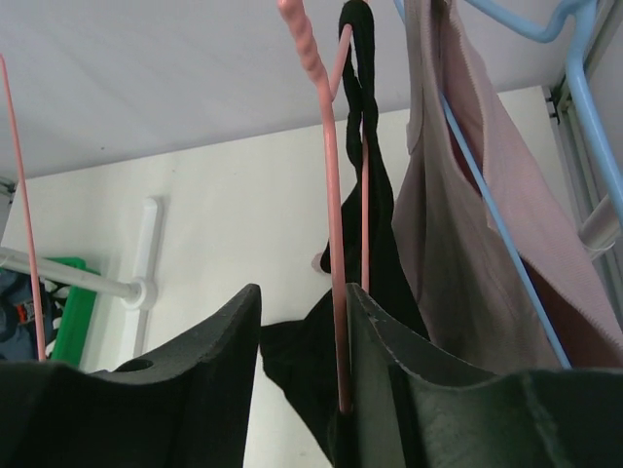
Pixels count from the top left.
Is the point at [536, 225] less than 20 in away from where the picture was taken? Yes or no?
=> yes
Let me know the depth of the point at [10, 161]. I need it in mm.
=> about 832 mm
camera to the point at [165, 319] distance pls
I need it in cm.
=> about 65.3 cm
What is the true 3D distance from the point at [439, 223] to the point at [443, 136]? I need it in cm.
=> about 9.9 cm
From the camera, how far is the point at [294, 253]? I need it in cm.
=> about 62.3 cm
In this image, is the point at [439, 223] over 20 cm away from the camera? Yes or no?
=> yes
